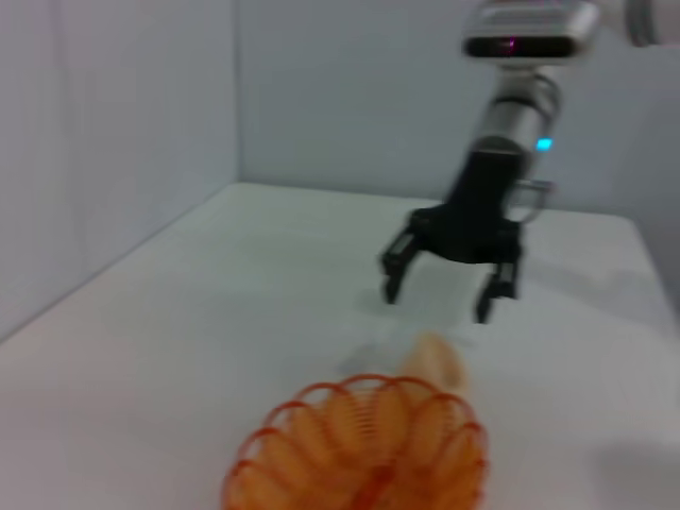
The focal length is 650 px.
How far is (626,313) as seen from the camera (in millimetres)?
645

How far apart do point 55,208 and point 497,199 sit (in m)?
0.388

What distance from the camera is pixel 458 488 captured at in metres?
0.395

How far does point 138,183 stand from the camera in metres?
0.723

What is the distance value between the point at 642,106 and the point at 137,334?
66.8cm

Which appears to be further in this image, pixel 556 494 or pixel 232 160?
pixel 232 160

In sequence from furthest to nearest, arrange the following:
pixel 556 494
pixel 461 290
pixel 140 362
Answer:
pixel 461 290 > pixel 140 362 > pixel 556 494

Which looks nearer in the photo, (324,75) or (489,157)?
(489,157)

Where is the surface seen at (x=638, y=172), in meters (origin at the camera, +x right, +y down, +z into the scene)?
(0.402, -0.112, 0.863)

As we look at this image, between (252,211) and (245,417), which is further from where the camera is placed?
(252,211)

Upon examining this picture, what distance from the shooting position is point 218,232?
812 mm

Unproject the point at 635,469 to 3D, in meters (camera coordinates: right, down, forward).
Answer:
(0.204, 0.143, 0.441)

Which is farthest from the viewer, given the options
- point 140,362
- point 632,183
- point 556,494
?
point 632,183

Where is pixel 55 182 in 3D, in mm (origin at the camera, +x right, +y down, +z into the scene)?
(-247, -67, 583)

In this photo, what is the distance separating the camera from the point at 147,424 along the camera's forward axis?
1.541ft

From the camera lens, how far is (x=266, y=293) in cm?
66.3

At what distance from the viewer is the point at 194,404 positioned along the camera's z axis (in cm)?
49.2

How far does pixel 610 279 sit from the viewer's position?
2.345 ft

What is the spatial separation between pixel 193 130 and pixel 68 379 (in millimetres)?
403

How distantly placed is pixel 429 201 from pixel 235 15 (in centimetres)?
37.3

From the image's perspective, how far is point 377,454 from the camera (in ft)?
1.421

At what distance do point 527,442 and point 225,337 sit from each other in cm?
27.0

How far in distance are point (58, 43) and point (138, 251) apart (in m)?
0.258
